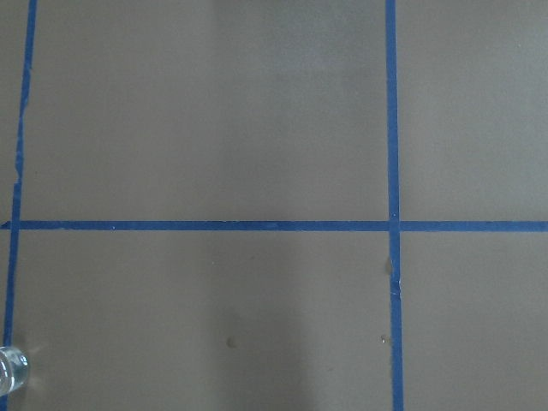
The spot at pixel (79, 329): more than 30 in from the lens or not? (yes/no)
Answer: no
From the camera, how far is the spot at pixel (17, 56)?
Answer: Around 0.448 m.
